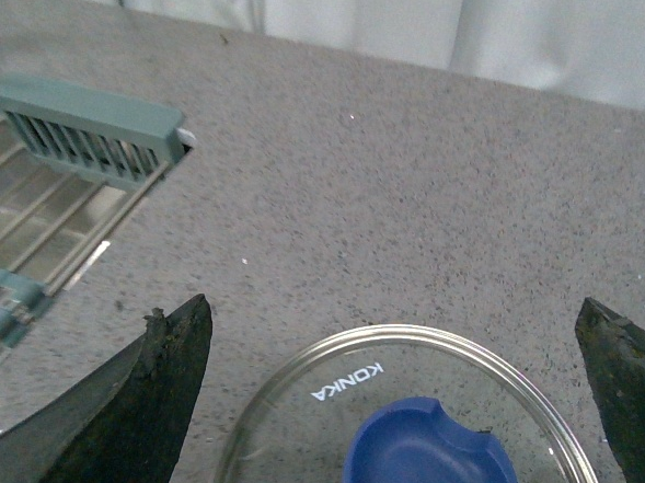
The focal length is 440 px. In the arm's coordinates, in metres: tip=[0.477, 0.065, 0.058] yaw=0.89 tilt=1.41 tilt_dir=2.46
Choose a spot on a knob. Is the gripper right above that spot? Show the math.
Knob: at (427, 449)
Spot straight below the gripper: (376, 448)
Offset right in the picture ≈ 0.018 m
Offset up in the picture ≈ 0.000 m
Picture right, in the arm's axes = (cos(yaw), sin(yaw)) = (cos(0.89), sin(0.89)) = (0.629, 0.777)
Picture up, in the arm's axes = (-sin(yaw), cos(yaw)) = (-0.777, 0.629)
Move = offset right × picture right + offset up × picture up = 0.018 × (0.629, 0.777) + 0.000 × (-0.777, 0.629) = (0.011, 0.014) m
Goal = tip + move = (0.477, 0.065) + (0.011, 0.014) = (0.488, 0.079) m
Distance to move = √(0.011² + 0.014²) = 0.018 m
Lined up (within 0.02 m)? 0.018 < 0.02, so yes
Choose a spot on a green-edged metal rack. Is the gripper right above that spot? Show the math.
Green-edged metal rack: at (77, 182)
Spot straight below the gripper: (376, 448)
Offset right in the picture ≈ -0.256 m
Offset up in the picture ≈ 0.266 m
Picture right, in the arm's axes = (cos(yaw), sin(yaw)) = (cos(0.89), sin(0.89)) = (0.629, 0.777)
Picture up, in the arm's axes = (-sin(yaw), cos(yaw)) = (-0.777, 0.629)
Move = offset right × picture right + offset up × picture up = -0.256 × (0.629, 0.777) + 0.266 × (-0.777, 0.629) = (-0.368, -0.032) m
Goal = tip + move = (0.477, 0.065) + (-0.368, -0.032) = (0.109, 0.033) m
Distance to move = √((-0.368)² + (-0.032)²) = 0.369 m
Lined up (within 0.02 m)? 0.369 ≥ 0.02, so no
